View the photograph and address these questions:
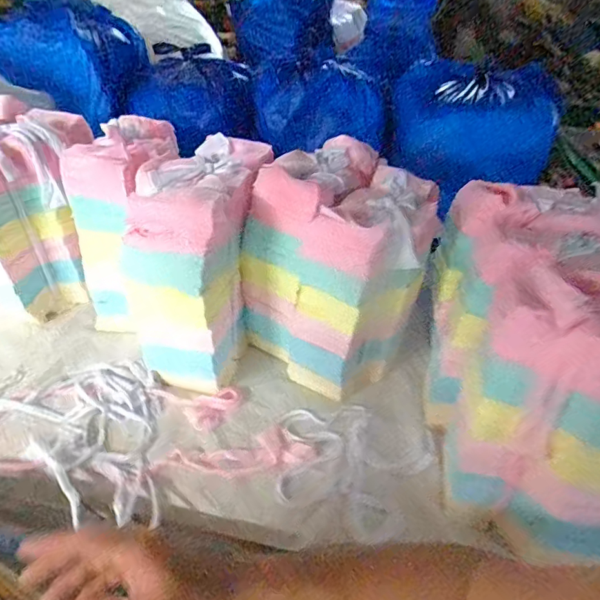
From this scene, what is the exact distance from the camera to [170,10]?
7.136 ft

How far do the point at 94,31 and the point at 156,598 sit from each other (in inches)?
57.49

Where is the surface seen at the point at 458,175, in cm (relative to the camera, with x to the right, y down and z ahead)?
(37.3, -29.4, 106.8)

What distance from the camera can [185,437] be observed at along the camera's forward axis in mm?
691

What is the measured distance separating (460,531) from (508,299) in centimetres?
31.5

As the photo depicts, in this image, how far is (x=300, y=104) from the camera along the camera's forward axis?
1280 millimetres

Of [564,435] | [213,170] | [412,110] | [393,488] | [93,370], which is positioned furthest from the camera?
[412,110]

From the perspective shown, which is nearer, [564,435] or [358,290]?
[564,435]

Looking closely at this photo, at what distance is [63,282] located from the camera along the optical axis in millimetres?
915

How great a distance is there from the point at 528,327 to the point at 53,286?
84.7cm

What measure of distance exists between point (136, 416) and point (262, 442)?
0.204 meters

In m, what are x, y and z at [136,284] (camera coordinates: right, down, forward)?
(-0.242, -0.023, 0.670)

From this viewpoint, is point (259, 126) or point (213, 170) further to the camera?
point (259, 126)

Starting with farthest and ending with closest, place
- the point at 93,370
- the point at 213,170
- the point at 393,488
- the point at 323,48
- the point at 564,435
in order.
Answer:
the point at 323,48 → the point at 93,370 → the point at 213,170 → the point at 393,488 → the point at 564,435

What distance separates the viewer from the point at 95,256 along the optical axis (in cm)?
79.0

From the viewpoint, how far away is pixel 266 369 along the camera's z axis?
0.828 m

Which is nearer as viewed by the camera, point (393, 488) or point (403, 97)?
point (393, 488)

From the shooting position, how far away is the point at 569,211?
2.220ft

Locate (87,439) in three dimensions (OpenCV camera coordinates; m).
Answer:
(-0.321, 0.211, 0.684)

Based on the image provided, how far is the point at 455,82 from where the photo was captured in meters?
1.103

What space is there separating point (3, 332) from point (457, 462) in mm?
825

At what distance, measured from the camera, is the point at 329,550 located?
574 millimetres

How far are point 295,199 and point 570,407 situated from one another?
439 millimetres
